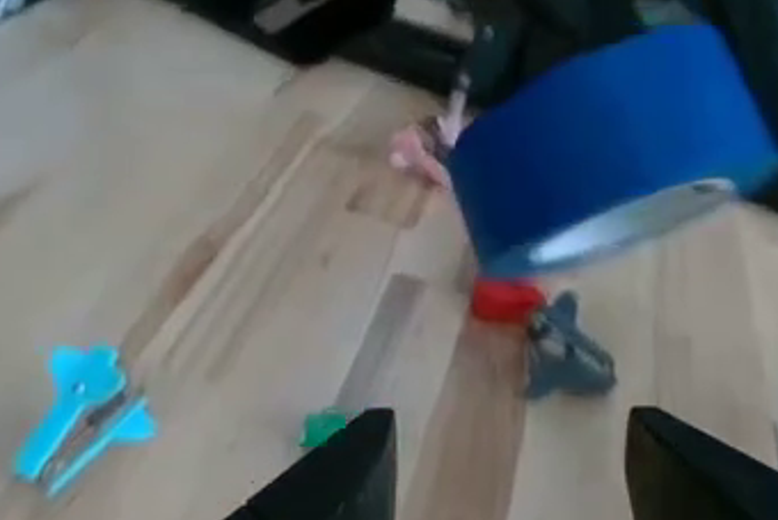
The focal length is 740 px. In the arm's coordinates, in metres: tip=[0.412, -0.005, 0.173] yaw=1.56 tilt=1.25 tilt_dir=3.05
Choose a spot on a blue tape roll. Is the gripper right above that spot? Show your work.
Blue tape roll: pixel (628, 140)
Going straight down, the gripper lands: below the image
Offset right in the image ~ 0.010 m
Offset up in the image ~ 0.037 m
Image right, in the arm's axes = (cos(yaw), sin(yaw)) = (cos(1.56), sin(1.56)) = (0.011, 1.000)
Image up, in the arm's axes = (-sin(yaw), cos(yaw)) = (-1.000, 0.011)
Move = offset right * image right + offset up * image up = 0.010 * (0.011, 1.000) + 0.037 * (-1.000, 0.011) = (-0.037, 0.010) m
Target = tip + move = (0.412, -0.005) + (-0.037, 0.010) = (0.375, 0.005) m
Distance to move = sqrt((-0.037)**2 + 0.010**2) = 0.038 m
Lined up (within 0.02 m)? 0.038 >= 0.02, so no
